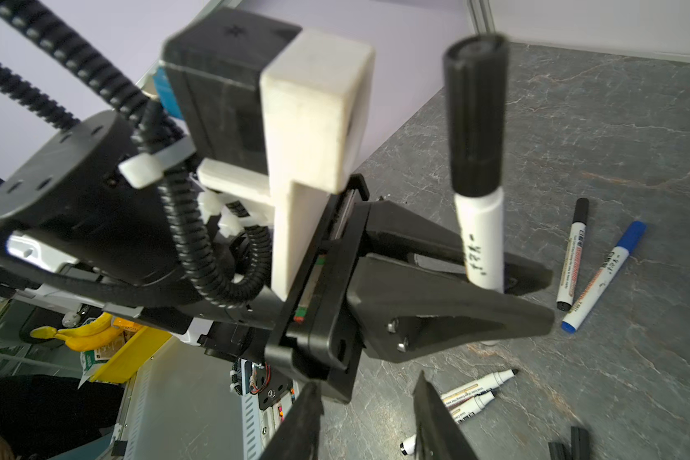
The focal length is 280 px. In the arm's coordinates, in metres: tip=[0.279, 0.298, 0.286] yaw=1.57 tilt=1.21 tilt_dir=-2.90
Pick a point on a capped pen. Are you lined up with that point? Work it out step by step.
Capped pen: at (478, 232)
Where the gripper would land if it went straight down: (513, 448)
Gap right in the picture: about 0.051 m, ignoring height (the point only appears left of the landing spot because of the viewpoint)
Gap up in the picture: about 0.036 m
Picture right, in the arm's axes = (cos(yaw), sin(yaw)) = (cos(1.57), sin(1.57)) = (0.001, 1.000)
Picture up, in the arm's axes = (-sin(yaw), cos(yaw)) = (-1.000, 0.001)
Move = gap right * picture right + gap up * picture up = 0.051 * (0.001, 1.000) + 0.036 * (-1.000, 0.001) = (-0.036, 0.051) m
New position = tip + move = (0.279, 0.298) + (-0.036, 0.051) = (0.243, 0.349) m
Length of the move = sqrt((-0.036)^2 + 0.051^2) = 0.062 m
Lined up (within 0.02 m)? 0.062 >= 0.02, so no
